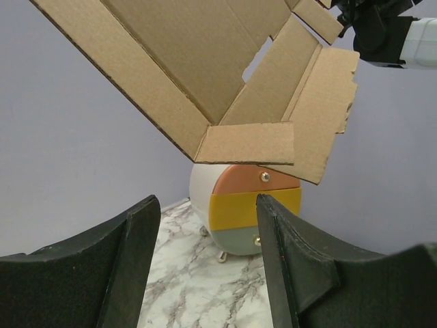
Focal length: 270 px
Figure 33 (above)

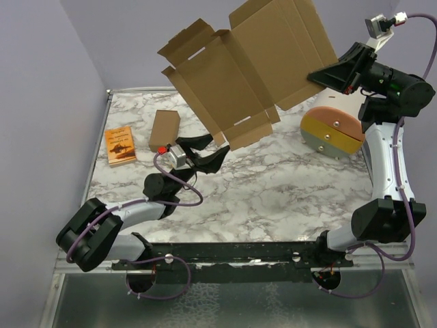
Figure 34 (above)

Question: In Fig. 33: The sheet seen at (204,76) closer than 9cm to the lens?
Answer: no

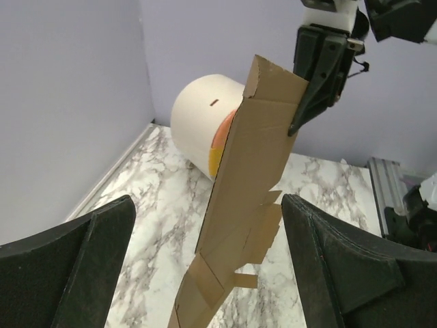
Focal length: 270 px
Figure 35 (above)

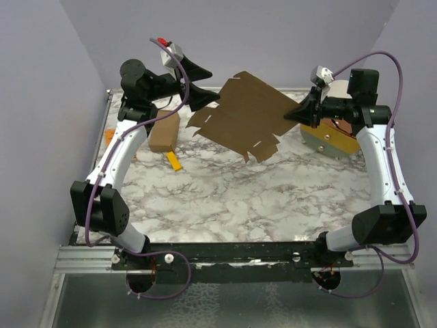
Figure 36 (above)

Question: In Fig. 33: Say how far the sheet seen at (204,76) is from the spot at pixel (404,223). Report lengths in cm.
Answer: My estimate is 71.1cm.

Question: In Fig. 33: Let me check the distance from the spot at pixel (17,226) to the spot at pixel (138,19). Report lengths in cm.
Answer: Just about 60.5cm.

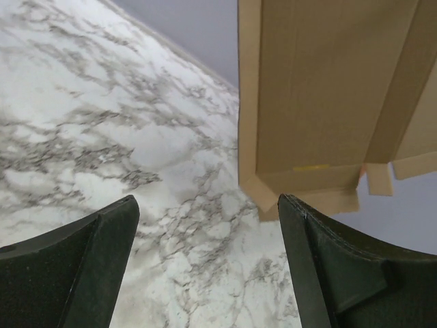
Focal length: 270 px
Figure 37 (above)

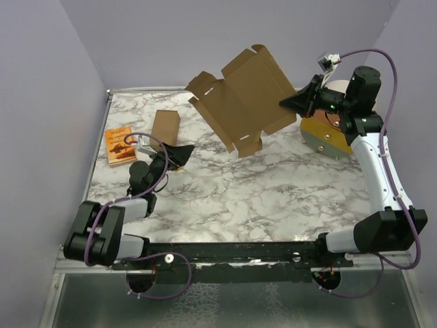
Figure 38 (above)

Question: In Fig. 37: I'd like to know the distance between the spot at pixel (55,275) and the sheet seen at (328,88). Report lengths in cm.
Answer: approx 24.8cm

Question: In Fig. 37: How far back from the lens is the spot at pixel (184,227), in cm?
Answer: I'd estimate 37.4cm.

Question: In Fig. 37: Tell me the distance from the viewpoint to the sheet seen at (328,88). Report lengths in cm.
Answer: Roughly 24.7cm from the viewpoint.

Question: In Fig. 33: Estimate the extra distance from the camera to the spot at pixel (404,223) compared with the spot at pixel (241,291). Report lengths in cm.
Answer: The spot at pixel (404,223) is farther by 12.0cm.

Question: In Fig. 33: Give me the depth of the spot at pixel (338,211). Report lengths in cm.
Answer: I'd estimate 73.0cm.

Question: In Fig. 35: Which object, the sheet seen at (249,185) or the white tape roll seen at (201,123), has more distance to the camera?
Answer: My answer is the white tape roll.

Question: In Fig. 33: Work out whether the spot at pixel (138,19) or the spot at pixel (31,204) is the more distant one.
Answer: Looks like the spot at pixel (31,204).

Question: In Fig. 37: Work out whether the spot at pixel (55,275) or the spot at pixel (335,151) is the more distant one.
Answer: The spot at pixel (335,151) is further.

